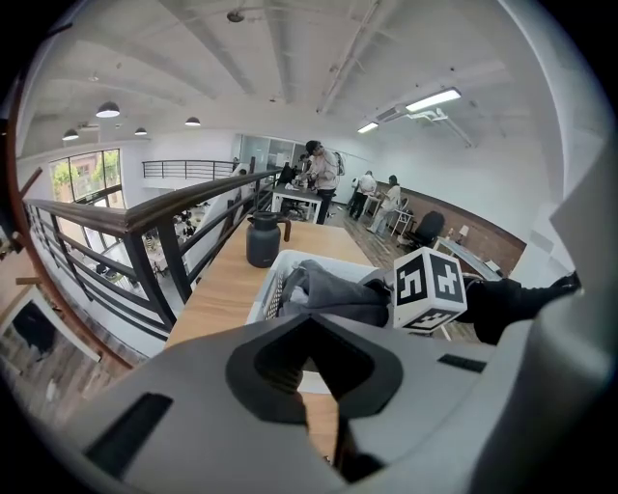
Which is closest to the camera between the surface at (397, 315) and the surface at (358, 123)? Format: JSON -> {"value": "surface at (397, 315)"}
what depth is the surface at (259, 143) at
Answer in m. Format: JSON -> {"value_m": 4.81}
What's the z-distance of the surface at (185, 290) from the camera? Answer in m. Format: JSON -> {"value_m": 0.53}
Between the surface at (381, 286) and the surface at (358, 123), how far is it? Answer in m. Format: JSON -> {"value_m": 6.32}
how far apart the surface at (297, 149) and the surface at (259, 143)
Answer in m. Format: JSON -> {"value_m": 1.53}
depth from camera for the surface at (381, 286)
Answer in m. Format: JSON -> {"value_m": 0.23}
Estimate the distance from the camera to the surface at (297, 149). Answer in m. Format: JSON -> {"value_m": 5.02}
